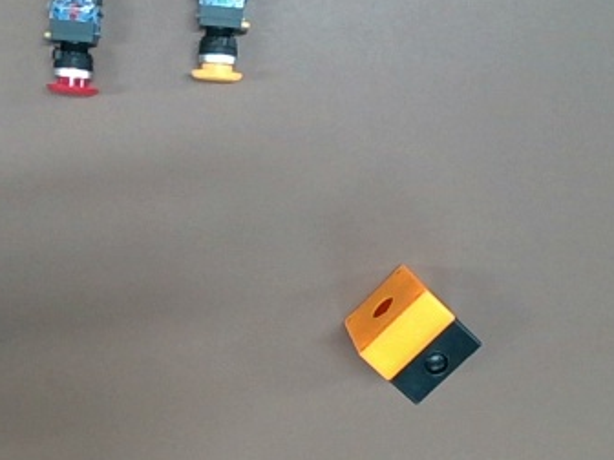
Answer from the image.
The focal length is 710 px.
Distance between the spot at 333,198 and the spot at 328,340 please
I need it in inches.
Roughly 5.0 inches.
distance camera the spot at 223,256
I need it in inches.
Roughly 23.3 inches.
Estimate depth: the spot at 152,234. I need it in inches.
Roughly 22.8 inches.
